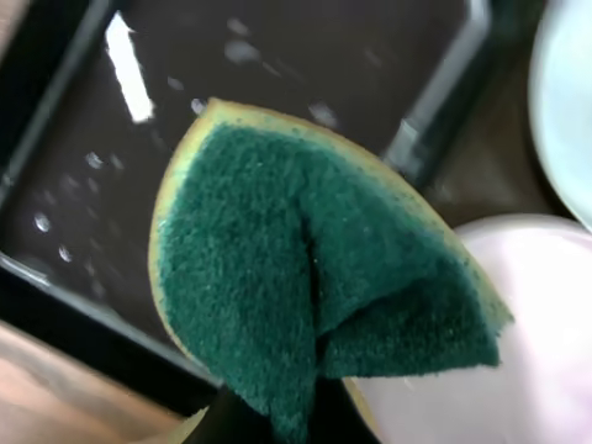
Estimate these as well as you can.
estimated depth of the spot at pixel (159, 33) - 200 millimeters
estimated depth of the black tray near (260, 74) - 206 millimeters
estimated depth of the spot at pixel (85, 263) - 215 millimeters
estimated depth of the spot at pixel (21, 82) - 179 millimeters
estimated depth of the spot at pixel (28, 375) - 230 millimeters
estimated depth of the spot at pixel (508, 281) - 230 millimeters
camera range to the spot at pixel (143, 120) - 206 millimeters
